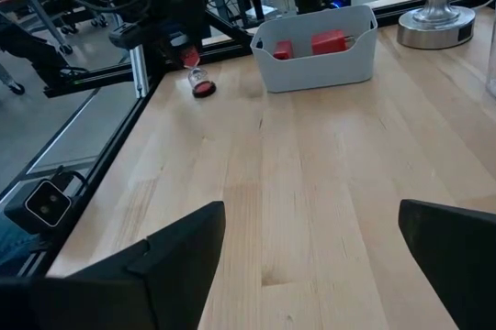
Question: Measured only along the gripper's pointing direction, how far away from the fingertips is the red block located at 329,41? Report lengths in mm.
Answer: Approximately 430 millimetres.

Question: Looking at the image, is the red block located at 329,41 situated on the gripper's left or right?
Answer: Right.

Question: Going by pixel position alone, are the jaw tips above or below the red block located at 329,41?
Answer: Below.

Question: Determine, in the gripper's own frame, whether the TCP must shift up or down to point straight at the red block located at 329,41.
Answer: Up.

